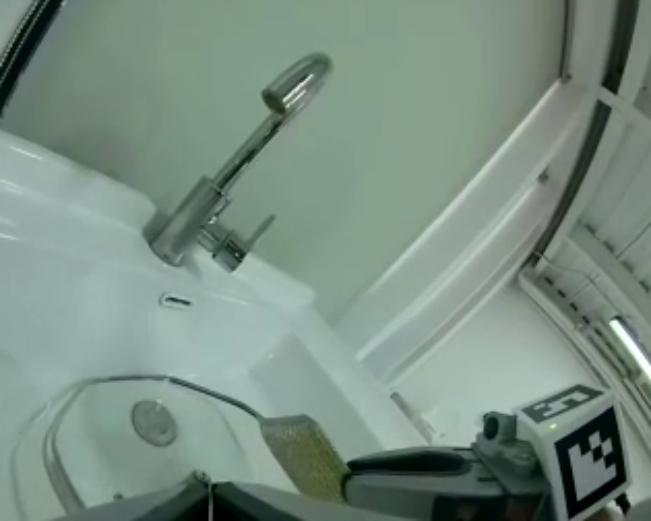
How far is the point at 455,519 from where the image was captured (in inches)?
6.27

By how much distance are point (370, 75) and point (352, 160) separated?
21.4 cm

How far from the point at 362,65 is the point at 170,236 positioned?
588 millimetres

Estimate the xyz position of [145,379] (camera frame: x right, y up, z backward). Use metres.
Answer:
(-0.220, -0.147, -0.326)

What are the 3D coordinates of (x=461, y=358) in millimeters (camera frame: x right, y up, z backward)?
(1906, -1233, -4282)

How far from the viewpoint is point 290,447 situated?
0.649 ft

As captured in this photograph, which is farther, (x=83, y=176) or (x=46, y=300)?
(x=83, y=176)

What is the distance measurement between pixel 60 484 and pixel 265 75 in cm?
64.4

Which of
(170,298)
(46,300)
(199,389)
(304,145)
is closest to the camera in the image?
(46,300)

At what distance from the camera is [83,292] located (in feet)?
0.738

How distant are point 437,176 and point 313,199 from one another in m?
0.706

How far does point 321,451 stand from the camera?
19.8cm

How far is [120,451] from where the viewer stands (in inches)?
8.80

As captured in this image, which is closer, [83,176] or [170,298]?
[83,176]

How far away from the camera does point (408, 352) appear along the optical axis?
258.5cm

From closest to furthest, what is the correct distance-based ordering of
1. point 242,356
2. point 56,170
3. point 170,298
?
point 56,170 < point 170,298 < point 242,356

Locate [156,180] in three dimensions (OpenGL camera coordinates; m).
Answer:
(-0.271, 0.147, -0.478)

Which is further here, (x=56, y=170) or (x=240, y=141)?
(x=240, y=141)

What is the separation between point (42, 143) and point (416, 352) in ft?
10.381

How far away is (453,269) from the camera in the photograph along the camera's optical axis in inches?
64.90

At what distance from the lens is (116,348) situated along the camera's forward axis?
0.278 m

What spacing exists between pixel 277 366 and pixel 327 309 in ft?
2.732

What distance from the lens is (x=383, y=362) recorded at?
258.2 cm
